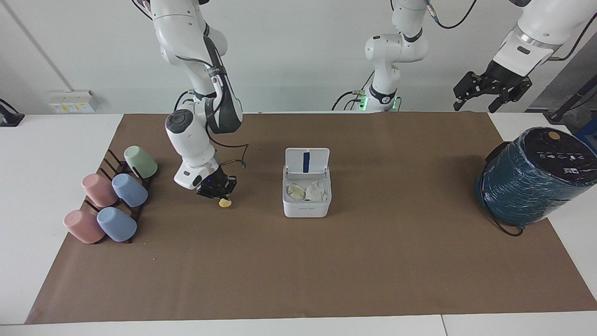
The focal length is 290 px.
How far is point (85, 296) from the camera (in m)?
0.80
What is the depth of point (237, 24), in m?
1.55
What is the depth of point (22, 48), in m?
1.59
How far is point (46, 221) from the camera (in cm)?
92.5
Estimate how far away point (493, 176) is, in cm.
92.6
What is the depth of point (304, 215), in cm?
92.6
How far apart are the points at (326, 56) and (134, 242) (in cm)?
141.7
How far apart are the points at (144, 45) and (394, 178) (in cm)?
153.4
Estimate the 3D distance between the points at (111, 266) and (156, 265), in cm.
12.8
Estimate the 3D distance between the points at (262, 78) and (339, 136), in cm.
90.2
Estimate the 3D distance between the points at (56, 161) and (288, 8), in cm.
125.2
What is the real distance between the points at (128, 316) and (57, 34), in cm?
159.8
